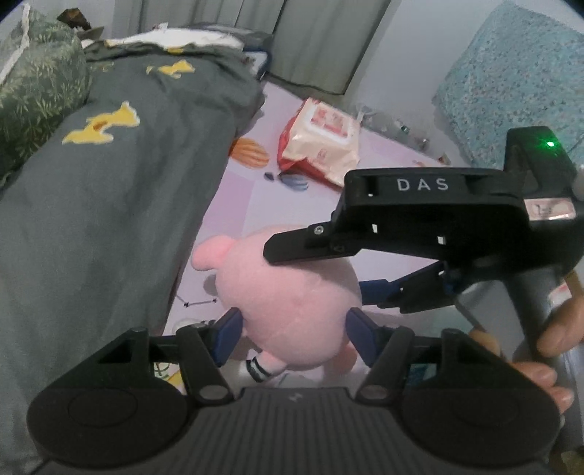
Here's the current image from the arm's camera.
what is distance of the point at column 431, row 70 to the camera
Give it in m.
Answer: about 1.478 m
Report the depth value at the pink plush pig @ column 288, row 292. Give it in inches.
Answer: about 5.8 in
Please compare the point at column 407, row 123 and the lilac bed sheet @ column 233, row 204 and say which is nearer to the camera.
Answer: the lilac bed sheet @ column 233, row 204
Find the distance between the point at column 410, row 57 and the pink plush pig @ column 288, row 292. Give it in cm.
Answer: about 205.8 cm
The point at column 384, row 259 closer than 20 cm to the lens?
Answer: no
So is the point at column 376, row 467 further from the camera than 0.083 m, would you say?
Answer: no
